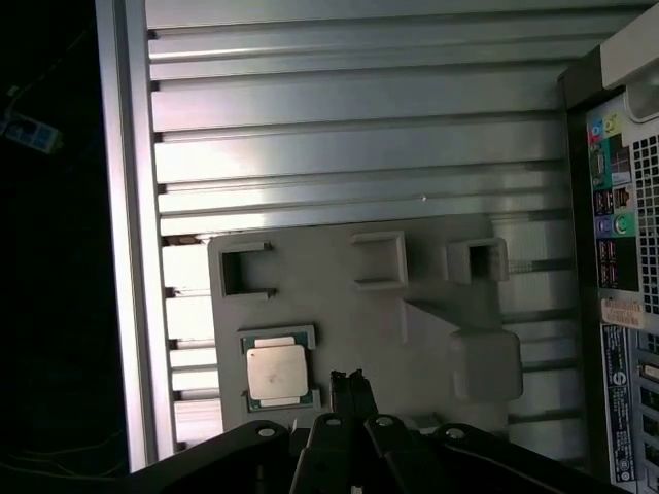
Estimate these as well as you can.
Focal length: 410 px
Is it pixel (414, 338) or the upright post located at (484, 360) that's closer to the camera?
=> Pretty sure it's the upright post located at (484, 360).
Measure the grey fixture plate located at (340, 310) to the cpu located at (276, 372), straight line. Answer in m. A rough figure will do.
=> approx 0.06 metres
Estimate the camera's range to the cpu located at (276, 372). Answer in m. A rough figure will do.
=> Its depth is about 0.29 metres.
